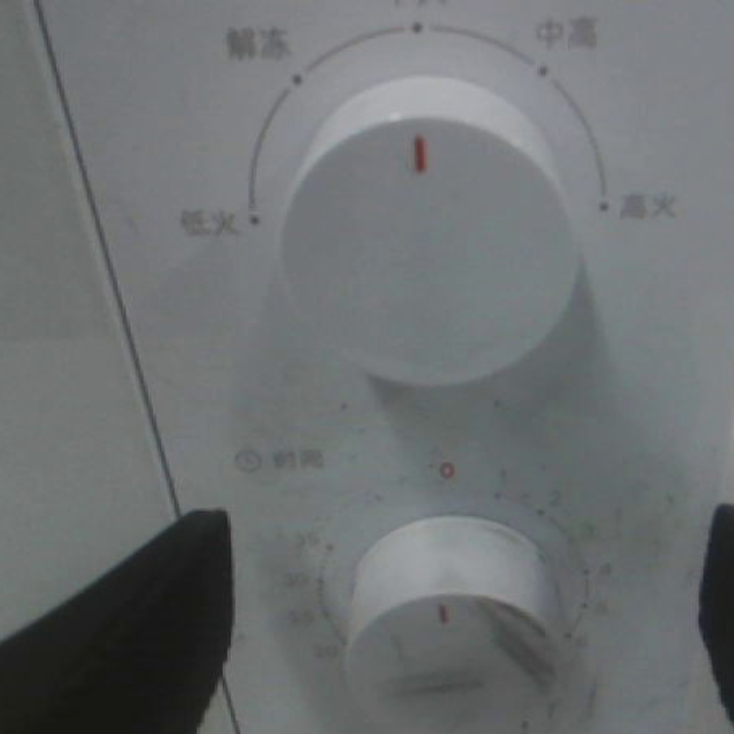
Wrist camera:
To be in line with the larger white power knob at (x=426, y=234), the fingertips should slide 0.005 meters to the left.
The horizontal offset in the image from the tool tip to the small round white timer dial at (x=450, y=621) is 0.003 meters to the left.
